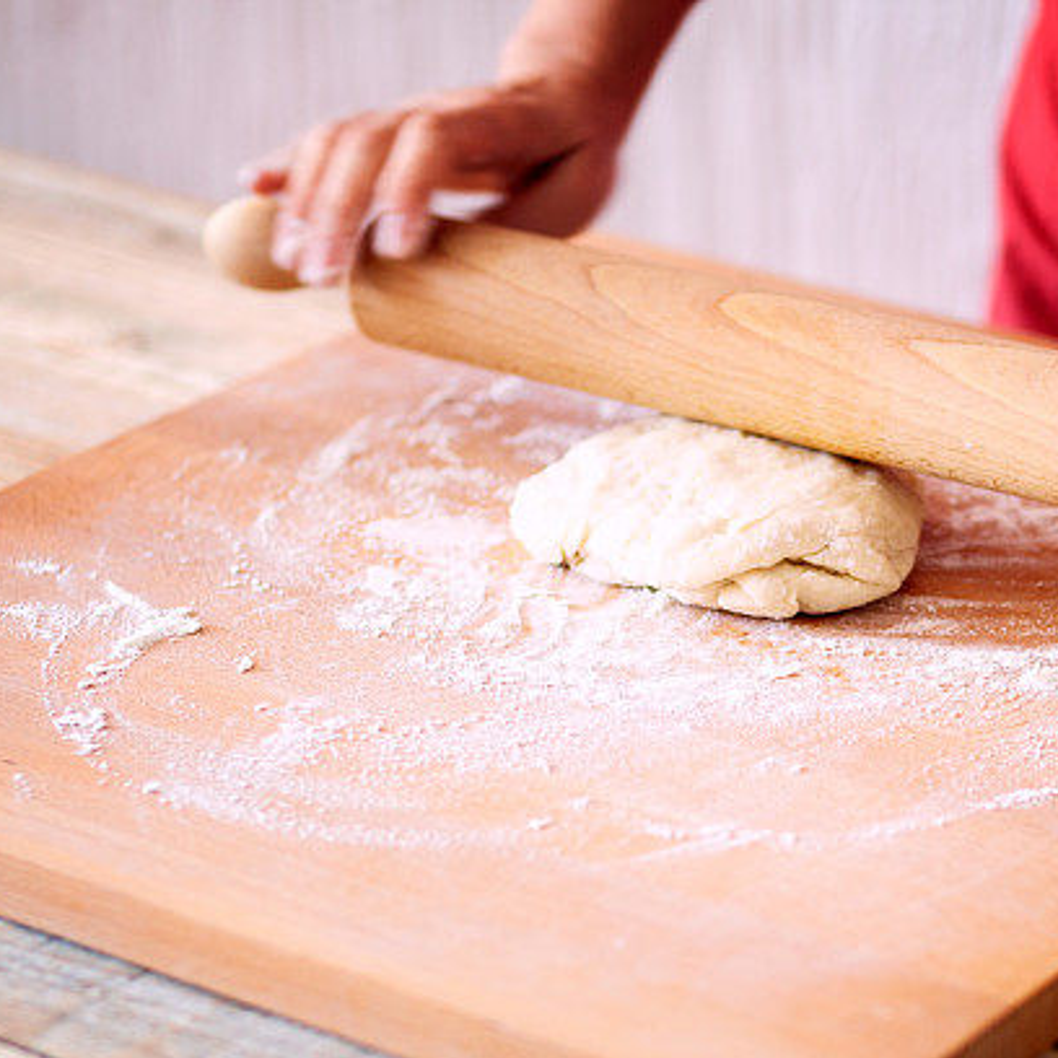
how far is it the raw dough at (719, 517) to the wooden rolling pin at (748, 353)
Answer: 6.4 centimeters
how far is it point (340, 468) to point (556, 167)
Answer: 18.4 centimeters
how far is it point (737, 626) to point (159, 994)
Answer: 23.3 centimeters
